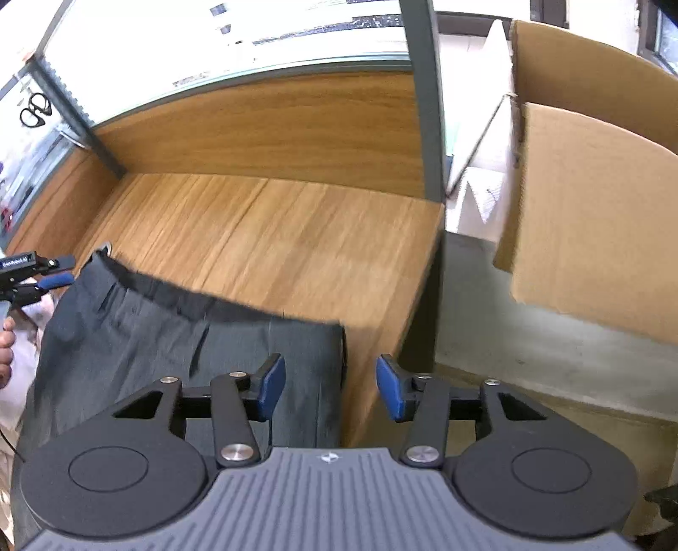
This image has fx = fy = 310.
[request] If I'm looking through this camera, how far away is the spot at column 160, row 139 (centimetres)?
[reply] Around 35.7 cm.
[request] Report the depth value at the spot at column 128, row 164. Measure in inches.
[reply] 18.0 in from the camera.
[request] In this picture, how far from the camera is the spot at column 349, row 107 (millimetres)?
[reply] About 220 mm.
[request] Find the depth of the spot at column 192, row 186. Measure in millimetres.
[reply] Somewhere near 377 mm.
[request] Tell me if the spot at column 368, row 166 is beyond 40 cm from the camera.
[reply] no
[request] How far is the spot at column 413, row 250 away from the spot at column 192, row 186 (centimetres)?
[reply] About 29.7 cm.
